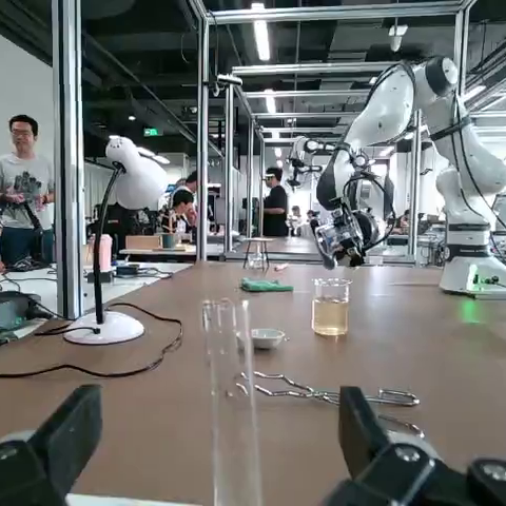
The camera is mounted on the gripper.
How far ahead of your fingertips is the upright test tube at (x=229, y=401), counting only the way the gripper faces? 24.8 cm along the approach axis.
